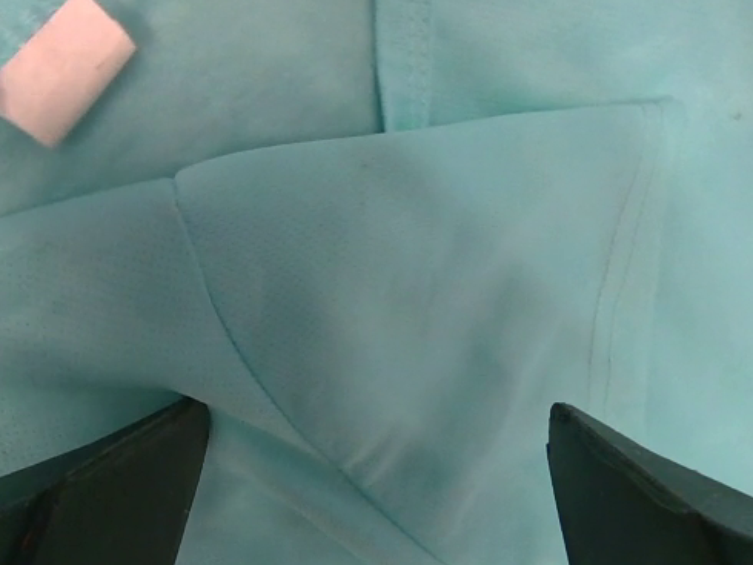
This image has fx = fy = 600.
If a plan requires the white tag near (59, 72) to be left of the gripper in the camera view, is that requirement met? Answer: yes
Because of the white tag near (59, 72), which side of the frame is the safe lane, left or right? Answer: right
